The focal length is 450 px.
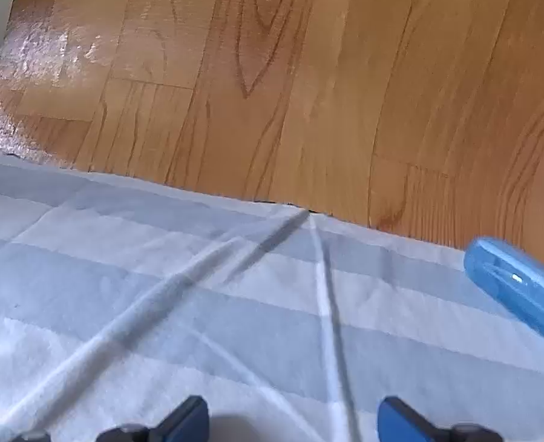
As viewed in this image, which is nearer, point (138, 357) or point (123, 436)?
point (123, 436)

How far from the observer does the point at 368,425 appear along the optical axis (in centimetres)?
16.7

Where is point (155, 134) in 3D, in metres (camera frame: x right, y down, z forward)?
(-0.107, -0.082, 0.405)

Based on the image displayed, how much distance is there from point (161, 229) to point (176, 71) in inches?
7.53

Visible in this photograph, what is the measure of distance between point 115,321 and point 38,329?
0.037 m

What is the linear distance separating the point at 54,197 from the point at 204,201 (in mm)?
118

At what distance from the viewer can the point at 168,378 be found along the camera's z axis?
0.564 ft

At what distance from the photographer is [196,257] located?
0.862ft

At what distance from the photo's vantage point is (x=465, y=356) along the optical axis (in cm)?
22.7

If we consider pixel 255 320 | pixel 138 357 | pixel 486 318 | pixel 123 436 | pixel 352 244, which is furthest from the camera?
pixel 352 244

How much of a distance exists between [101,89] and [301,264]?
10.78 inches

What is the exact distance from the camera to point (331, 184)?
40.8cm

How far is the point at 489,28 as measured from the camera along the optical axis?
370 millimetres

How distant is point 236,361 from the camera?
0.625 feet

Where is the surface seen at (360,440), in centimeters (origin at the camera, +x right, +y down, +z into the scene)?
(3.5, 8.5, 15.9)

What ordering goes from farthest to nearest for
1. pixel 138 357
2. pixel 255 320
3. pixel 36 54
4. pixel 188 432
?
pixel 36 54
pixel 255 320
pixel 138 357
pixel 188 432

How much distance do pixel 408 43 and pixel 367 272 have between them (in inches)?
9.22

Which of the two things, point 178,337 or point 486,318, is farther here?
point 486,318

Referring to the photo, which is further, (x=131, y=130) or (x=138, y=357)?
(x=131, y=130)

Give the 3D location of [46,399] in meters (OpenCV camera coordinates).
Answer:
(-0.087, 0.063, 0.146)

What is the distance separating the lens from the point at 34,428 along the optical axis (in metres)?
0.133

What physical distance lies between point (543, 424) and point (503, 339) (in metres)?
0.075

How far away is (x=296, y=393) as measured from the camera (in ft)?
0.587
